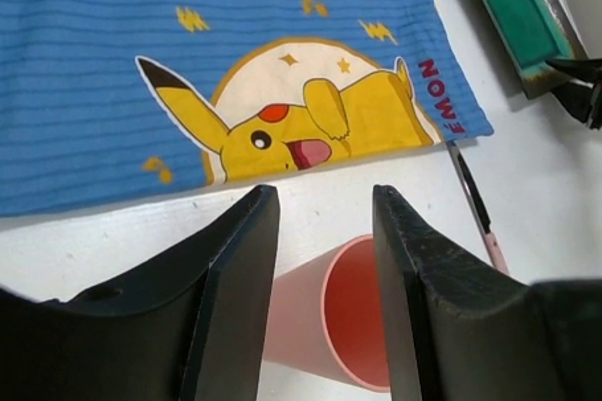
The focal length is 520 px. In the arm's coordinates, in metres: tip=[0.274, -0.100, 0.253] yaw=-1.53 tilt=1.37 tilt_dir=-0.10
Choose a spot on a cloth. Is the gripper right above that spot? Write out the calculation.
Cloth: pixel (196, 0)
Where the gripper would land: (125, 296)
Gap right in the picture ≈ 0.015 m
Gap up in the picture ≈ 0.239 m
Picture right, in the arm's axes = (cos(yaw), sin(yaw)) = (cos(-1.53), sin(-1.53)) = (0.041, -0.999)
Picture up, in the arm's axes = (-sin(yaw), cos(yaw)) = (0.999, 0.041)
Move = gap right × picture right + gap up × picture up = 0.015 × (0.041, -0.999) + 0.239 × (0.999, 0.041) = (0.239, -0.005) m
New position = tip + move = (0.274, -0.100) + (0.239, -0.005) = (0.513, -0.105) m
Distance to move = √(0.239² + (-0.005)²) = 0.239 m
Lined up (within 0.02 m)? 0.239 ≥ 0.02, so no
